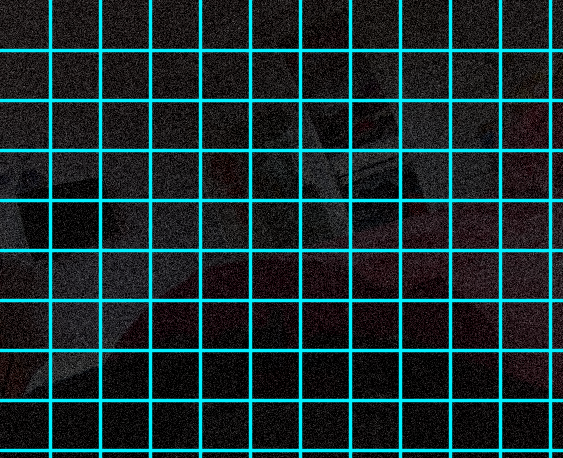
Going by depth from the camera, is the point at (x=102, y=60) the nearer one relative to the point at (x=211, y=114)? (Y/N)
Y
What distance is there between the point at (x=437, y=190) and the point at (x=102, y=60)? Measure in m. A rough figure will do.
Around 2.8m
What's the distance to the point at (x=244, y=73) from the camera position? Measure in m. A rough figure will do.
Around 2.7m
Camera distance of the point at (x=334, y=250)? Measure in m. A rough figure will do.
Around 1.3m
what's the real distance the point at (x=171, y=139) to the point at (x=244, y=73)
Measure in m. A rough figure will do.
Around 1.0m
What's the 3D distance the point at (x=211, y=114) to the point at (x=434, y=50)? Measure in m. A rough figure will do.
Around 2.4m
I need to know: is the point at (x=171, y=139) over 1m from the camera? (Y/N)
Y
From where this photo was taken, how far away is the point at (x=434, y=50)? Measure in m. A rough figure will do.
Around 1.9m
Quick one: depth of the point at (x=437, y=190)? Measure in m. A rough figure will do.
Around 2.1m
